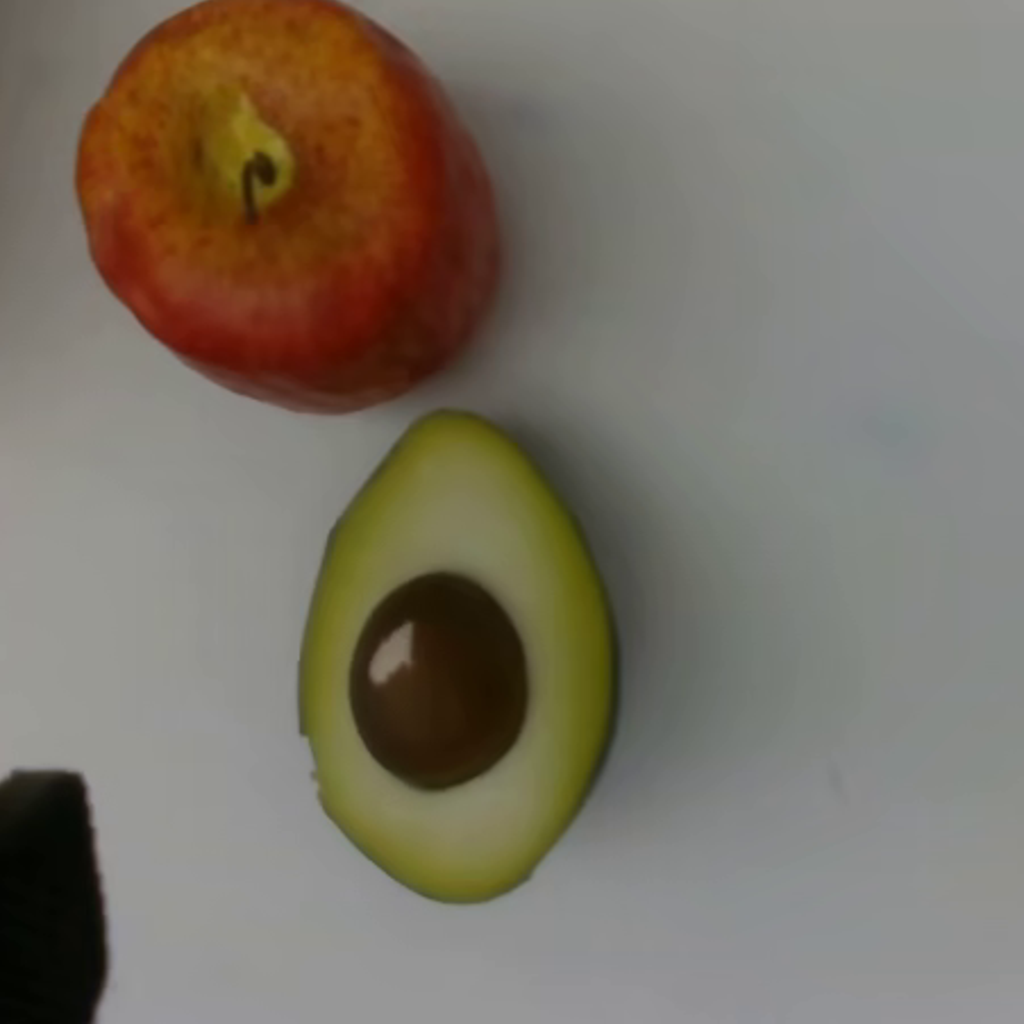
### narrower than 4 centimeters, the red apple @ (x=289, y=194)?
No.

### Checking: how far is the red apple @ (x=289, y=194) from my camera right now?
~0.247 meters.

